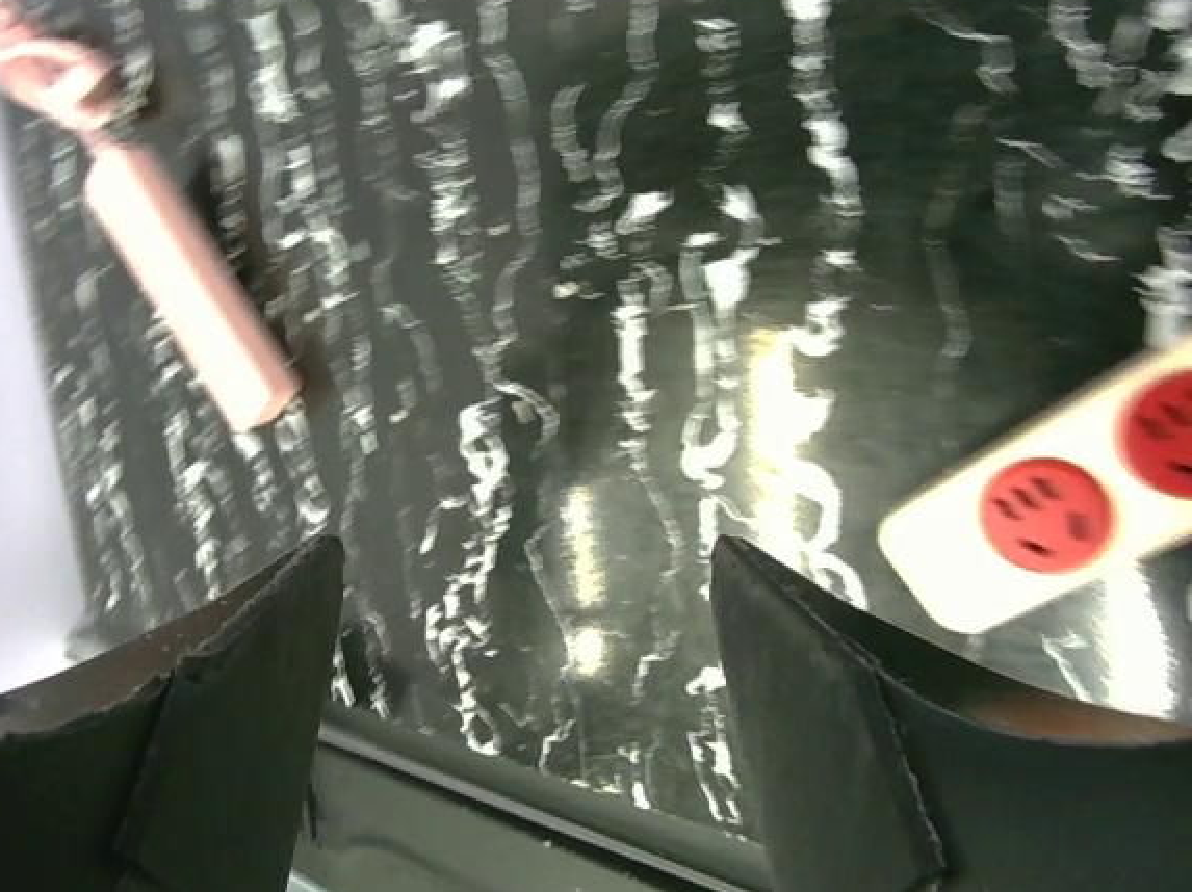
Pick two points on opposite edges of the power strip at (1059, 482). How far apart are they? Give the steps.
Real size: about 4.8 cm
Edges: (1025, 427), (1112, 567)
Size in pixels = sqrt((1112 - 1025)^2 + (567 - 427)^2) = 165 px
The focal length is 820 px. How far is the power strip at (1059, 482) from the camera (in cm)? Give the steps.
Depth = focal length * real size / size in pixels = 820 * 4.8 / 165 = 23.9 cm
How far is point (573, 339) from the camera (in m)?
0.380
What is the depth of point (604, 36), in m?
0.342
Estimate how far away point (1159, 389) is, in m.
0.224
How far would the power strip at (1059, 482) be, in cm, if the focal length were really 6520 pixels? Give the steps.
Depth = focal length * real size / size in pixels = 6520 * 4.8 / 165 = 189.7 cm
